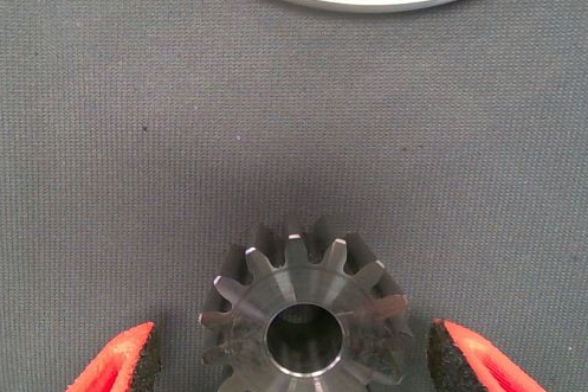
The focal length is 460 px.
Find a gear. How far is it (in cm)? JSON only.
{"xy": [304, 313], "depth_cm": 10.2}
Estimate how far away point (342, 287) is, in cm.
8.5
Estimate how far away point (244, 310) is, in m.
0.087
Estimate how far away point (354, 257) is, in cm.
9.1
